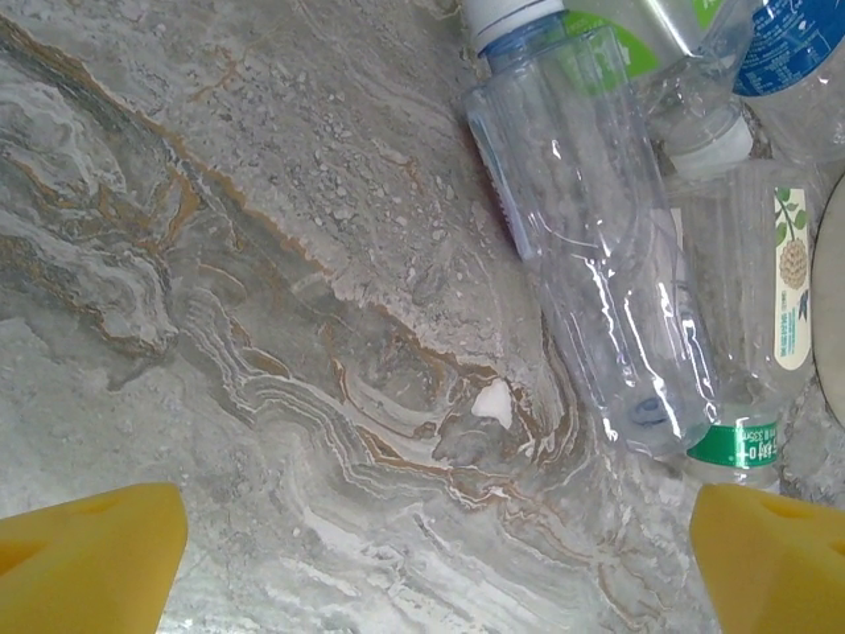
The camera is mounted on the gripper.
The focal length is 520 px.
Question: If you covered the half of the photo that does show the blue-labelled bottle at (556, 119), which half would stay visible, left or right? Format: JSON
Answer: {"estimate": "left"}

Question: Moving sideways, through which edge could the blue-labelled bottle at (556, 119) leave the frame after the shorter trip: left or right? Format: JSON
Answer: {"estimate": "right"}

